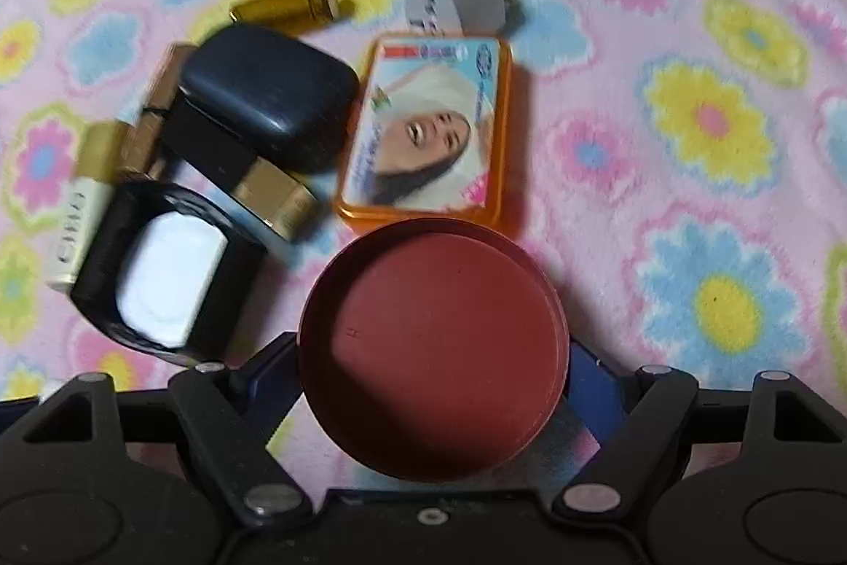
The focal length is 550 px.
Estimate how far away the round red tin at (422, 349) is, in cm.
13.8
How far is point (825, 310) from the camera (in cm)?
17.0
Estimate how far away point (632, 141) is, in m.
0.21
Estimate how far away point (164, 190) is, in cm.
20.4
